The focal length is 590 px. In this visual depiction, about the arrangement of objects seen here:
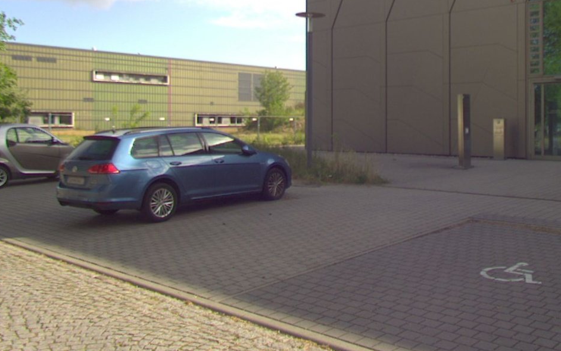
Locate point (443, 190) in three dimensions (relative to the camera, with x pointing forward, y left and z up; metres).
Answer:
(12.14, -3.39, -0.32)

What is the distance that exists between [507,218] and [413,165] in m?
9.11

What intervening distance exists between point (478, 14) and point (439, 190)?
9.30 metres

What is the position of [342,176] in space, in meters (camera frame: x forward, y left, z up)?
(14.24, -1.51, -0.03)

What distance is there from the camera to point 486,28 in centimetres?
1881

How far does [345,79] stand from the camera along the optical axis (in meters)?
23.4

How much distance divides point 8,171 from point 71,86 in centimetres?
6189

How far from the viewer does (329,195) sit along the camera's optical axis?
470 inches

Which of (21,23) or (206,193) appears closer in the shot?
(206,193)

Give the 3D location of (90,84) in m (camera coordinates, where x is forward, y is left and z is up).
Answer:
(75.47, 23.23, 11.10)

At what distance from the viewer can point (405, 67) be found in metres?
21.3

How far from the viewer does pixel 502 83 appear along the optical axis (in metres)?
18.5

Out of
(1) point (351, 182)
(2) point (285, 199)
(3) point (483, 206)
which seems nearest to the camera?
(3) point (483, 206)

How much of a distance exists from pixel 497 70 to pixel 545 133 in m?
2.51

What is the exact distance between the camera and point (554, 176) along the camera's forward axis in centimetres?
1394

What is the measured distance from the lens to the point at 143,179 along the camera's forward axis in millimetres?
9488

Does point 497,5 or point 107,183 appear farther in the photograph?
point 497,5

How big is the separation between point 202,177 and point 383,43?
13582 mm

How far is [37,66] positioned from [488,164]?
6482cm

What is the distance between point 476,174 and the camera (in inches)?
592

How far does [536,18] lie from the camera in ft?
57.7

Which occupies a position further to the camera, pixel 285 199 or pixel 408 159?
pixel 408 159

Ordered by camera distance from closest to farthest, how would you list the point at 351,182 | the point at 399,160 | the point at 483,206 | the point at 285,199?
the point at 483,206 < the point at 285,199 < the point at 351,182 < the point at 399,160
